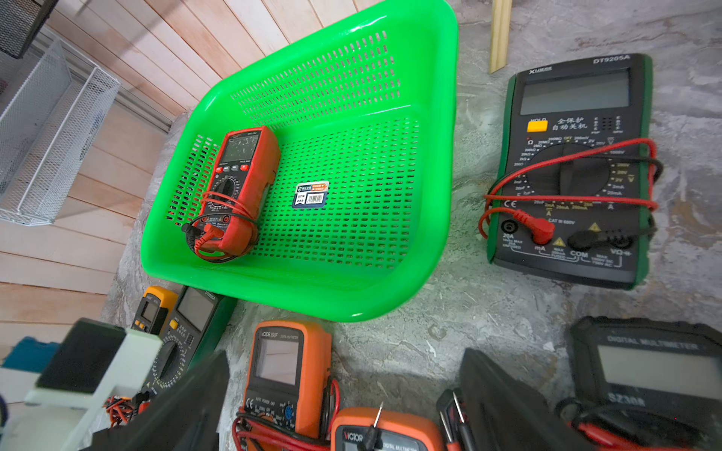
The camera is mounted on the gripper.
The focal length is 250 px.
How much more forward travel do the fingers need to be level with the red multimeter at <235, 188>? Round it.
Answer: approx. 25 cm
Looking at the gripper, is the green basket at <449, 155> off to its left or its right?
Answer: right
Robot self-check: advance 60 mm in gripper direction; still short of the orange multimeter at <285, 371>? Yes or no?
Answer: yes
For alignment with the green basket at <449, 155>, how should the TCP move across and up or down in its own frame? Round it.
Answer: 6 cm to the right, 5 cm up
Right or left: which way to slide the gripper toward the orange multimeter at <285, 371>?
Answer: left
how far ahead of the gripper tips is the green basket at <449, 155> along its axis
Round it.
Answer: approx. 10 cm
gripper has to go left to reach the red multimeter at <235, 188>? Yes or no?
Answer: yes
